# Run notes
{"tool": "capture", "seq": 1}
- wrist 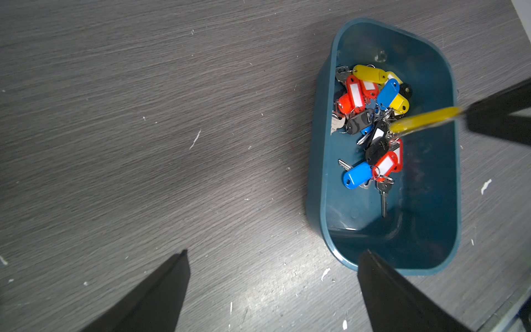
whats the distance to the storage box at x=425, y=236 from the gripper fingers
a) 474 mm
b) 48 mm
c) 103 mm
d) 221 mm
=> d
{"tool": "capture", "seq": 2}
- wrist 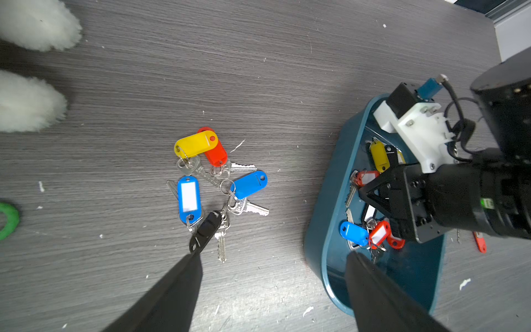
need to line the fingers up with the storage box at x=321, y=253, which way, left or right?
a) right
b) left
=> a
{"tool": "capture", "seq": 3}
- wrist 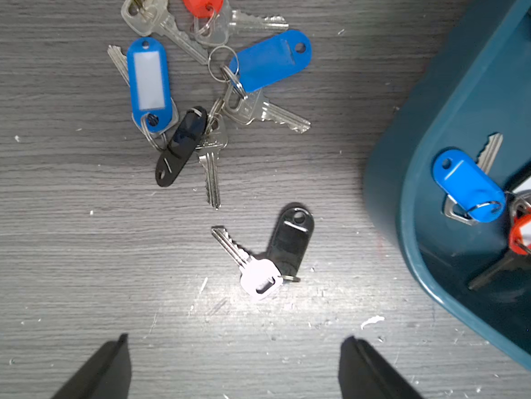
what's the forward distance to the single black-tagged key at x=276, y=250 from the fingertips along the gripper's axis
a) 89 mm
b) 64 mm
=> a
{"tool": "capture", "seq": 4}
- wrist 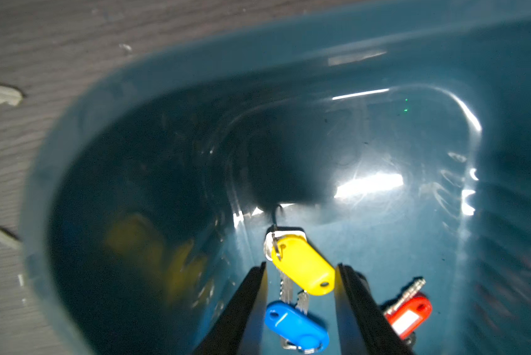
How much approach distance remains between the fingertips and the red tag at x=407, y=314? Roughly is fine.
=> 16 mm.
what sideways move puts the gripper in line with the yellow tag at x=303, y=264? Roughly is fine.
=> 4 mm right.
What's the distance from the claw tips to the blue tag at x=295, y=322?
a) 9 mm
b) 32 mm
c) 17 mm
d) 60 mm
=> d
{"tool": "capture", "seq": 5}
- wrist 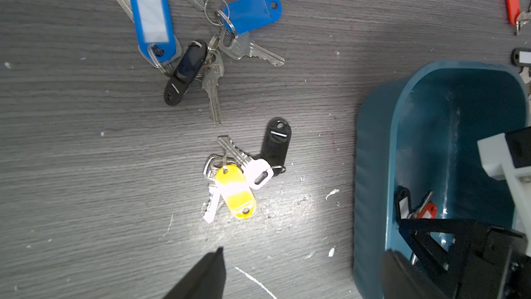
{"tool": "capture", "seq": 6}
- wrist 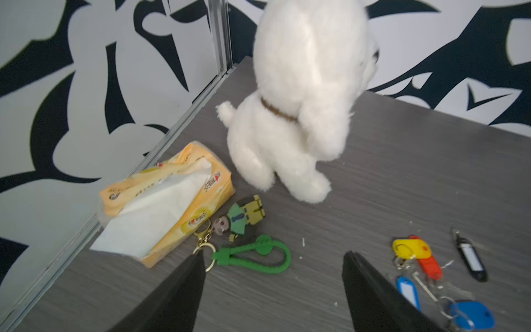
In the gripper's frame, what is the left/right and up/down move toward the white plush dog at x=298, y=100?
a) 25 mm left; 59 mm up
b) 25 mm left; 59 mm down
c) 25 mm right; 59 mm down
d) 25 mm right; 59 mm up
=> d
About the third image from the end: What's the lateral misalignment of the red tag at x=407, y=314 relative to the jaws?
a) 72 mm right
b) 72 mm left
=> a
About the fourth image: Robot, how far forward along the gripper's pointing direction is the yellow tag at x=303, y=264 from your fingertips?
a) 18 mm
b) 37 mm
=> a
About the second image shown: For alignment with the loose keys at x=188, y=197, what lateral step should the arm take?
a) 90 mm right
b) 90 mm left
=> b
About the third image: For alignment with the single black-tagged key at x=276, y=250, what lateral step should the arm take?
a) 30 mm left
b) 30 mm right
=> b
